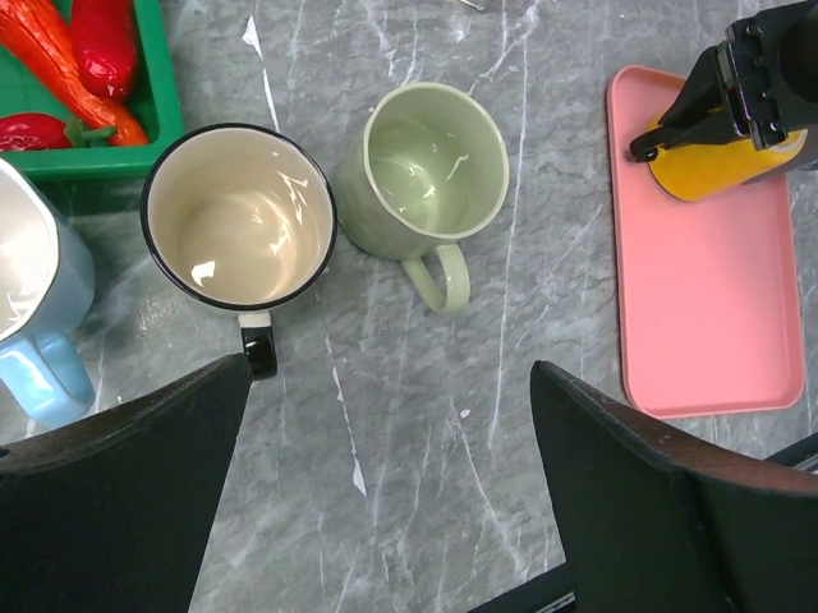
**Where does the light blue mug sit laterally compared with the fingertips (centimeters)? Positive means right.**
-13.2

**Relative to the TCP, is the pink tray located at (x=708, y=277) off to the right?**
yes

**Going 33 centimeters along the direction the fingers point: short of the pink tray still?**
no

